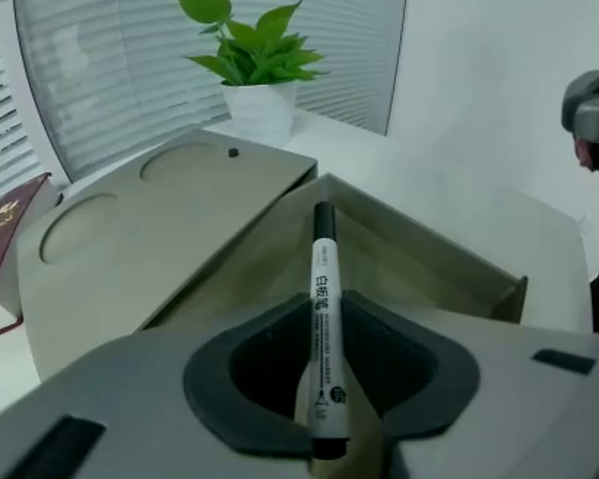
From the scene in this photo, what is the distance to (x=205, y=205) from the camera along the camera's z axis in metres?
0.15

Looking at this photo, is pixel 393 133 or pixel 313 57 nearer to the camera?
pixel 313 57

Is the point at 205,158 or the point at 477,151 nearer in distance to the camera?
the point at 205,158

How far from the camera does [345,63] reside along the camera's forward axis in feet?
1.68

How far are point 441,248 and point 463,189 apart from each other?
15.1cm

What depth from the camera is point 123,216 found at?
0.479 feet

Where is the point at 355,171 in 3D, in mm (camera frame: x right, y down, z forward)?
(70, -84, 257)

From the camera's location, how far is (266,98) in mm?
234

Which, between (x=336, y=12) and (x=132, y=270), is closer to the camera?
(x=132, y=270)

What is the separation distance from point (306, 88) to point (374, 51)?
349 mm

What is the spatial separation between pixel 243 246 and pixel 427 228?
13.5 centimetres

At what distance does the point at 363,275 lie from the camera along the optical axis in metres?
0.16

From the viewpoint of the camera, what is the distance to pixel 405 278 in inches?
6.21

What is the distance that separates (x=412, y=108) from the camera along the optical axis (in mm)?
757

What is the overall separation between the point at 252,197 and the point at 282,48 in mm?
241

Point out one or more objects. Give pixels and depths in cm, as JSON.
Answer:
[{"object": "marker", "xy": [323, 313], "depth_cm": 11.1}]

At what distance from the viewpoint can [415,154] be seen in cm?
28.4

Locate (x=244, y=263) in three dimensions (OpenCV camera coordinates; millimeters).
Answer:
(-41, 18, 167)
